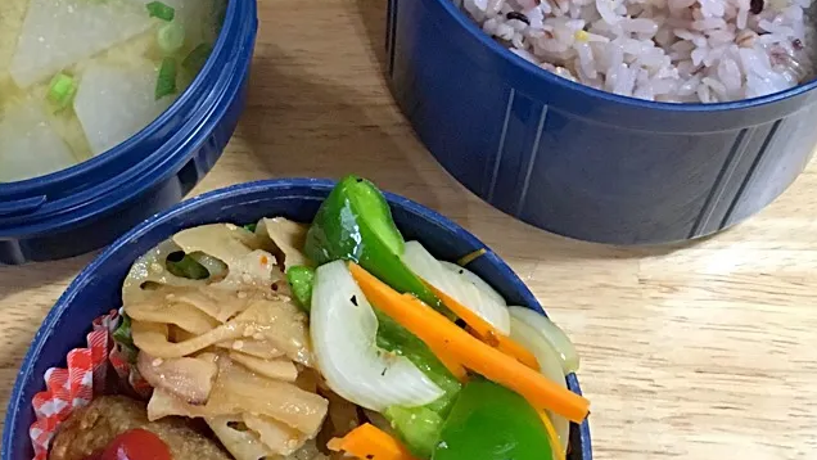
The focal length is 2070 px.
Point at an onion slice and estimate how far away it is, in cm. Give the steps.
Position in the image: (501, 318)
Edge pixels: (409, 243), (572, 373)
Size in pixels = √((572 − 409)² + (373 − 243)²) = 208 px
True size ≈ 4.2 cm
Depth = focal length × true size / size in pixels = 2070 × 4.2 / 208 = 41.8 cm
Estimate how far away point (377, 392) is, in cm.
40.8
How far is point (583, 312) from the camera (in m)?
0.467
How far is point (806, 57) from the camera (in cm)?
46.1
